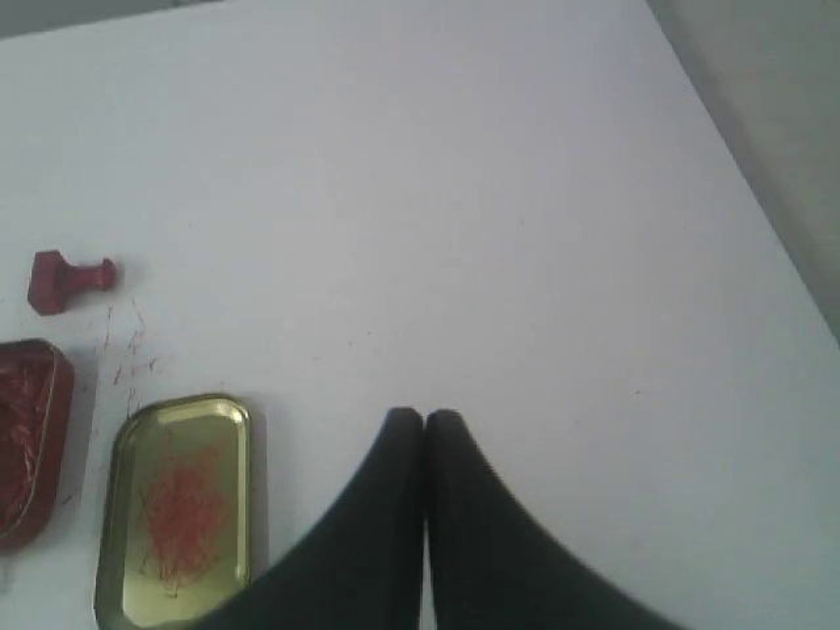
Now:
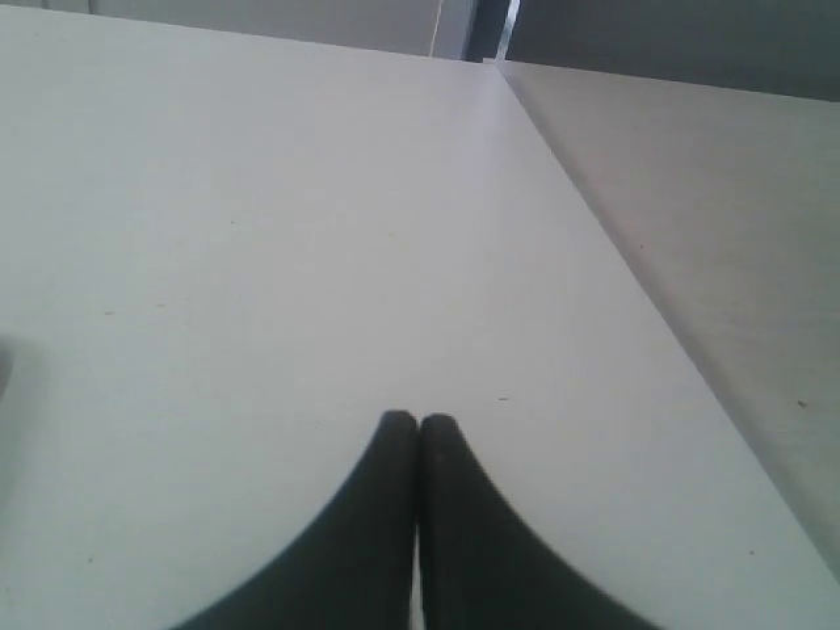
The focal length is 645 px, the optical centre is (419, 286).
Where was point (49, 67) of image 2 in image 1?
[191, 81]
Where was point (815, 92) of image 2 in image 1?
out of view
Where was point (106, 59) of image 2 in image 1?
[234, 56]
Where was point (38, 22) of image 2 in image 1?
[165, 23]
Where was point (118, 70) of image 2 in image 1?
[247, 67]
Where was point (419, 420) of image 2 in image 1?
on the gripper
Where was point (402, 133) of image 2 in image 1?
[518, 75]
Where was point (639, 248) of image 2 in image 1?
[780, 172]
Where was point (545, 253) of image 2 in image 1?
[675, 208]
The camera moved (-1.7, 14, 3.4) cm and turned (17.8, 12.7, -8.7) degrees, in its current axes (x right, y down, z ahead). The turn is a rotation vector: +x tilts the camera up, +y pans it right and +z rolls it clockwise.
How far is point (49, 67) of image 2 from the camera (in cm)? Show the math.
In image 1: (191, 81)
Lens distortion: small
With the camera's turn undone = (191, 81) rotated by (-17.8, -12.7, 8.7) degrees = (54, 234)
Disparity in y = 234 − 67 = 167 px
Pixels from centre = 234 − 286 = -52 px
Depth = (focal length × move down − pixels from centre × move ahead) / disparity = (645 × 14 − (-52) × 3.4) / 167 = (9030 − (-176.8)) / 167 = 9206.8 / 167 = 55.1 cm
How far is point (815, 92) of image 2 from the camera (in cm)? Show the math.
In image 1: out of view, so can't triangulate
Depth ≈ 96.8 cm
